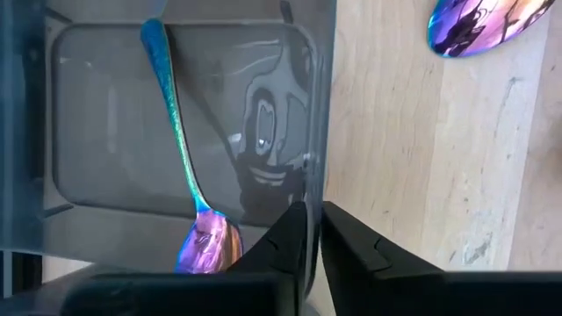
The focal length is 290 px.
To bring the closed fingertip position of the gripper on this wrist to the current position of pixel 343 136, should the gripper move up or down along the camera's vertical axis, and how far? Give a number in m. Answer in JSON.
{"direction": "up", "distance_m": 0.033}

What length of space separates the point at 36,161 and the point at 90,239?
2.52 inches

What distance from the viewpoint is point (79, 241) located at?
7.83 inches

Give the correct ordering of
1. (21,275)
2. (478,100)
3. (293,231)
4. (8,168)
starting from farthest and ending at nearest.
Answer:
(21,275) → (8,168) → (478,100) → (293,231)

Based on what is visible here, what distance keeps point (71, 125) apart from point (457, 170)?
0.244 meters

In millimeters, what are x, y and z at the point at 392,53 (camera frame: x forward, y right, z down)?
(155, 60, -59)

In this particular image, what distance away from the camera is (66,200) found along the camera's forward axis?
198 mm

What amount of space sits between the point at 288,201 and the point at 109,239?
0.130m

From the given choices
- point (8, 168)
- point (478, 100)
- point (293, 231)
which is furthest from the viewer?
point (8, 168)

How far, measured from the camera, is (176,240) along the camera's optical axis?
0.188 m

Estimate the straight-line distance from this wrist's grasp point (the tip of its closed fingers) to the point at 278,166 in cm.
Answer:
6.6

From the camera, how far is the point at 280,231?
79 mm

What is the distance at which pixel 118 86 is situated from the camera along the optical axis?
0.184 metres

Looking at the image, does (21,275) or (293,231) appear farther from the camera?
(21,275)

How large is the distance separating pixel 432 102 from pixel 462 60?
2.6cm

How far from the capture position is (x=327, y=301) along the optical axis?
0.173 metres

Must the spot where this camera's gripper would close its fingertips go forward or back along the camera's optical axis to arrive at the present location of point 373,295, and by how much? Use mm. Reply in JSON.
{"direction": "back", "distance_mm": 52}

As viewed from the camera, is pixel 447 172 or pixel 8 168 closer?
pixel 447 172

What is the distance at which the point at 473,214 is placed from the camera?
155 millimetres

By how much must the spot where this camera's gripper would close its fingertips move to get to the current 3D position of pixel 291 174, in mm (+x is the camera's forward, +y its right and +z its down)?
(62, -5, -11)

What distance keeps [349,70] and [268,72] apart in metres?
0.047

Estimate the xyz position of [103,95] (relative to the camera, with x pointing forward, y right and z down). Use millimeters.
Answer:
(186, -119, -43)

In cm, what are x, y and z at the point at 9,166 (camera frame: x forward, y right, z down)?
(17.8, -17.3, 0.3)

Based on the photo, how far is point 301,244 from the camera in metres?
0.072

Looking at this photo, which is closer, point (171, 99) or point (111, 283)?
point (111, 283)

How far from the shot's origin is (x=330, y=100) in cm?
16.3
